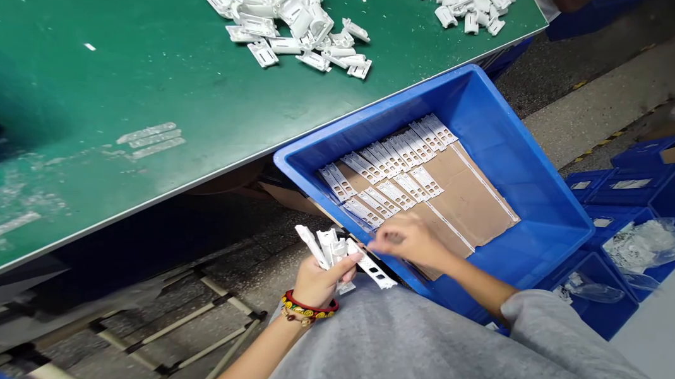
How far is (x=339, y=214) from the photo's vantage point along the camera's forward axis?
321 millimetres

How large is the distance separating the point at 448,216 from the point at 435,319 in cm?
35.1

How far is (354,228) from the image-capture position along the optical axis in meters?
0.319

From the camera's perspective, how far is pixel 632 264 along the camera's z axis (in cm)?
60.4

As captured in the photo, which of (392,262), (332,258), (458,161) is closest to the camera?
(332,258)

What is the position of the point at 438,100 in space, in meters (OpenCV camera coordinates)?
(0.228, -0.275, 0.451)

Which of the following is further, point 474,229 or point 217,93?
point 474,229

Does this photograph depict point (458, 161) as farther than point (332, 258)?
Yes

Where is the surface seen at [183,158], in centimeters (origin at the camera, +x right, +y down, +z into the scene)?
(-18.2, -5.0, 34.5)

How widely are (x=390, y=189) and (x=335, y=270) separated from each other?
30.7 centimetres

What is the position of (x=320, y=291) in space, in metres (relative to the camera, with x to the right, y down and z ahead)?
(-0.020, 0.161, 0.256)

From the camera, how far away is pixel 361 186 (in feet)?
1.671

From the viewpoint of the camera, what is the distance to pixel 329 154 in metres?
0.511

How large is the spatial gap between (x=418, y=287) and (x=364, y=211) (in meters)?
0.257

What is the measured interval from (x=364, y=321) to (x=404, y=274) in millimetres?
101

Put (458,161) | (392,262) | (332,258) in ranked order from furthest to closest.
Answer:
(458,161) > (392,262) > (332,258)

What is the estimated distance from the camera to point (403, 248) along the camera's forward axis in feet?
0.806

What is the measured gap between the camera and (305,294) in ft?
0.853

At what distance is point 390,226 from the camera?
27.2 centimetres

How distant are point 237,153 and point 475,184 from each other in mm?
521

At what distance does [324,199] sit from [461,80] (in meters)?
0.388

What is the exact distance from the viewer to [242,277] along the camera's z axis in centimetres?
135.8
